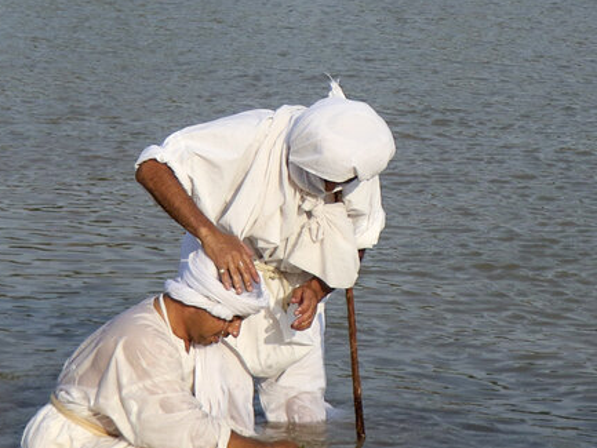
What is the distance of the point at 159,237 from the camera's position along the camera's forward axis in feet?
30.3

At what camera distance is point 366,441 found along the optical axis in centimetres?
609

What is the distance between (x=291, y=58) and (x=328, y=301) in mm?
7649

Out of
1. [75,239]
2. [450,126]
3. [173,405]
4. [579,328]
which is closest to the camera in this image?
[173,405]

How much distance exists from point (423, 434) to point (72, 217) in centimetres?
394

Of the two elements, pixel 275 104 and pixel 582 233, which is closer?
pixel 582 233

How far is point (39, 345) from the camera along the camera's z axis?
7254 mm

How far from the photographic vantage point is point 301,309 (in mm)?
5785

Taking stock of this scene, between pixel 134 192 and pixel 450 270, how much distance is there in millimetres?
2428

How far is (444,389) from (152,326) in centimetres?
168

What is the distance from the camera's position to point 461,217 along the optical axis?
32.1 ft

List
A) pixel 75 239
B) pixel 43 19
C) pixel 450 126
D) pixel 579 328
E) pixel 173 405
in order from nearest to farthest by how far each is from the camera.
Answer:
pixel 173 405, pixel 579 328, pixel 75 239, pixel 450 126, pixel 43 19

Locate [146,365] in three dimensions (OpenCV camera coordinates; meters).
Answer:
(-0.49, 0.46, 5.43)

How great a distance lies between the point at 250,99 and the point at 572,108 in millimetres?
2474

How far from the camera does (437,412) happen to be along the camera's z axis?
254 inches

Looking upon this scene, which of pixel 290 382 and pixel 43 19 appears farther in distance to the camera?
pixel 43 19

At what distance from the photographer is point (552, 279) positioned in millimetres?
8520

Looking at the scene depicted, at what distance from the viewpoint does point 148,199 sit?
399 inches

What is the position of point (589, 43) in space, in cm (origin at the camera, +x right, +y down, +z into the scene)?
(275, -171, 1655)

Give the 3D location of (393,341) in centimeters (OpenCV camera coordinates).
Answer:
(41, 51, 743)

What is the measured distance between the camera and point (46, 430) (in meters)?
5.67

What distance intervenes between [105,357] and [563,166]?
621 centimetres
